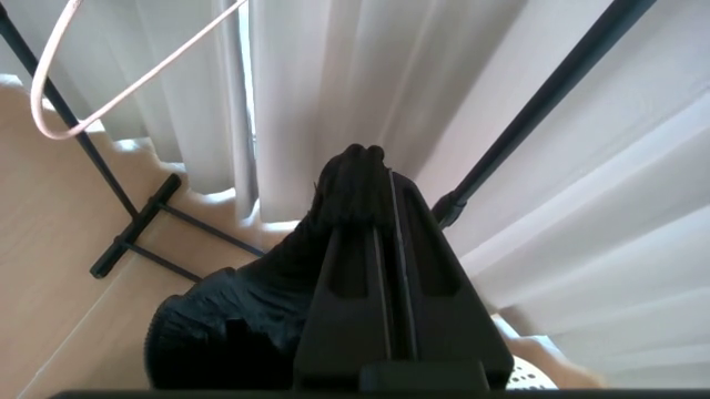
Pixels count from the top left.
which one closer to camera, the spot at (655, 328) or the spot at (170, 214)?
The spot at (655, 328)
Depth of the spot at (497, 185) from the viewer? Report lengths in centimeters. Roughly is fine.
~74 centimeters
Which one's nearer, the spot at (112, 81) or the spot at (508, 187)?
The spot at (508, 187)
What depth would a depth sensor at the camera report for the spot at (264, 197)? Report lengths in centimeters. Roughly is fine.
~108 centimeters
